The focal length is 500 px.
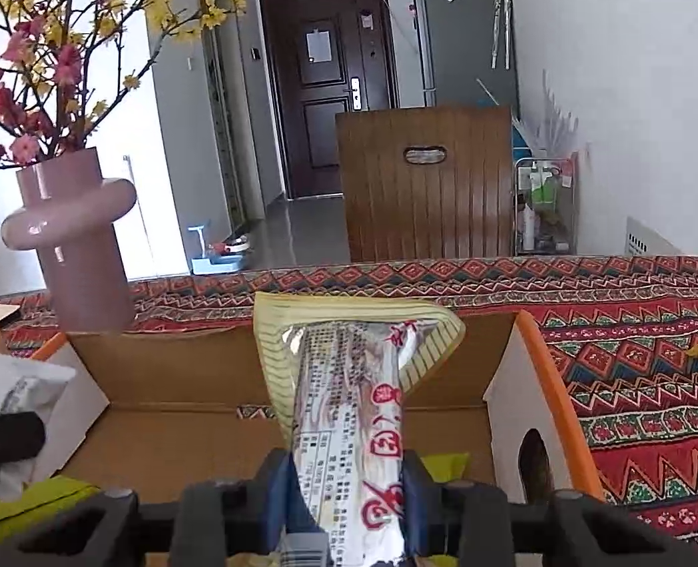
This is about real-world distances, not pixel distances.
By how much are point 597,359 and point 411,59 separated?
14.118 ft

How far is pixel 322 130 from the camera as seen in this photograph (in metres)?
4.629

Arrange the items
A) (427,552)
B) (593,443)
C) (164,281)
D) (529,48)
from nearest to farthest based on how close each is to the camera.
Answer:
(427,552)
(593,443)
(164,281)
(529,48)

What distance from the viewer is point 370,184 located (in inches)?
43.66

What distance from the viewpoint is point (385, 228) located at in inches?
44.49

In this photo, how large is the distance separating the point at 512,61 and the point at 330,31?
2226mm

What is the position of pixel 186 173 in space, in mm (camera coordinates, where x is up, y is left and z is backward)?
(689, 986, -2874)

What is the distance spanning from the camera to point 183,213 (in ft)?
9.265

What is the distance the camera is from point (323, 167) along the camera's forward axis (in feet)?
15.504

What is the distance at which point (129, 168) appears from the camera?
2653 mm

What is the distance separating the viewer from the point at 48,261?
1.421 feet

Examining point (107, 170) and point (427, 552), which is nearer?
point (427, 552)

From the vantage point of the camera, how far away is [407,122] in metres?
1.081

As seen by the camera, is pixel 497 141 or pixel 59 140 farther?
pixel 497 141

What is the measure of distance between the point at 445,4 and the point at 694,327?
2781 mm

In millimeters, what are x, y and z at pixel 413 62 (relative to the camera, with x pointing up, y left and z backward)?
(1982, -574, -4099)

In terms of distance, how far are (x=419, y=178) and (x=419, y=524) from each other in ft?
3.432

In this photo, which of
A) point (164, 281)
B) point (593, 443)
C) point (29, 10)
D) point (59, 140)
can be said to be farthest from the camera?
point (164, 281)

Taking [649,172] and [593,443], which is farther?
[649,172]

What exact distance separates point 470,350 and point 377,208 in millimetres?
852

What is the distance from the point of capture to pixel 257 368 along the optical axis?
31.8 centimetres

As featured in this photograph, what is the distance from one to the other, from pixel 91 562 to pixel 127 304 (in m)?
0.473

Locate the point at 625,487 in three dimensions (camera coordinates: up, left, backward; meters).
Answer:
(-0.107, -0.153, -0.225)
